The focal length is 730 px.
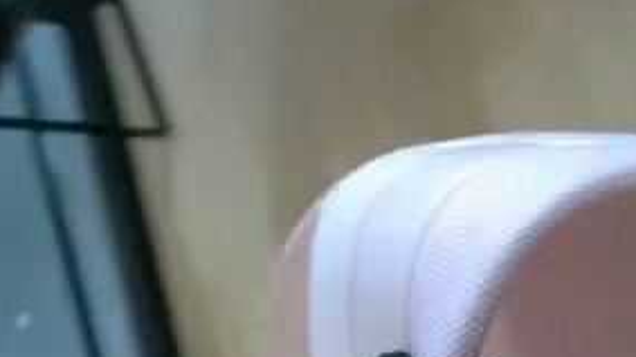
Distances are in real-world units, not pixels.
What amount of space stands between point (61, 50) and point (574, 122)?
1.192 feet

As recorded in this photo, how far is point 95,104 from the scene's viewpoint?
1.624 ft

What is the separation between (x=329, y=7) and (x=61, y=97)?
0.226 m

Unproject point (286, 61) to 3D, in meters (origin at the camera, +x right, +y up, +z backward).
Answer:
(-0.017, 0.064, -0.416)

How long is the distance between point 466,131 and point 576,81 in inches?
2.21

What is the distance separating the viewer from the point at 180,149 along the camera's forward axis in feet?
1.529

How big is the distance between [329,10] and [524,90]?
12.0 centimetres

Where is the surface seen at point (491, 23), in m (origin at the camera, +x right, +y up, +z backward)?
(0.081, 0.072, -0.345)

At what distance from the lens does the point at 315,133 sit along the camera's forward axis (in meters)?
0.405

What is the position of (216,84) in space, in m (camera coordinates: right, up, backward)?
(-0.060, 0.055, -0.448)

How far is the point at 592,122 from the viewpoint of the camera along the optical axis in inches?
12.42

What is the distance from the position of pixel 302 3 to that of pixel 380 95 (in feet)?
0.239

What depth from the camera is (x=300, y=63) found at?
1.348 ft

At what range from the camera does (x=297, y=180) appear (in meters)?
0.412

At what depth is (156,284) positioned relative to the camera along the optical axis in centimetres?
47.5

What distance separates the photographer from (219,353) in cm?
44.8

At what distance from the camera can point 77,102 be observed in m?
0.506
